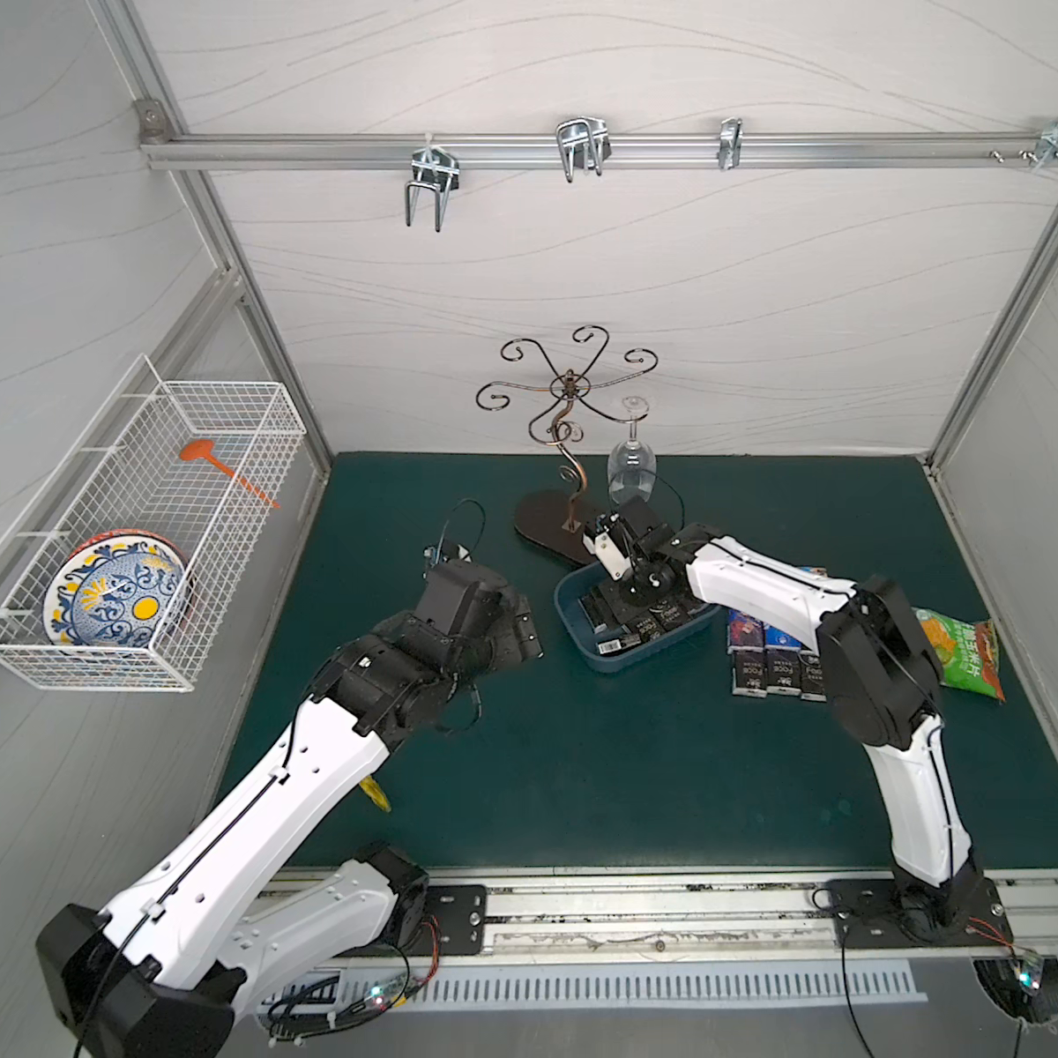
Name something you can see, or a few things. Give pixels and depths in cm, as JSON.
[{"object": "yellow banana toy", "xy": [368, 786], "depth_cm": 80.1}, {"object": "metal scroll cup stand", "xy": [556, 425], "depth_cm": 95.9}]
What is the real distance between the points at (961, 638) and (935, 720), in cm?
40.4
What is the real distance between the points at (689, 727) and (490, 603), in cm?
47.5
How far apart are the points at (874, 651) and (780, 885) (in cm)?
38.4
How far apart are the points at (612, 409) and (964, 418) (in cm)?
72.1
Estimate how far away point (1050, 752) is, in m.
0.89
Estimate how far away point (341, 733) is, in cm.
46.9
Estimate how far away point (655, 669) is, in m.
0.96
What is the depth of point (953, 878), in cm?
63.2
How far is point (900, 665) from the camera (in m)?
0.57
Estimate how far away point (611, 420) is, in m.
0.82
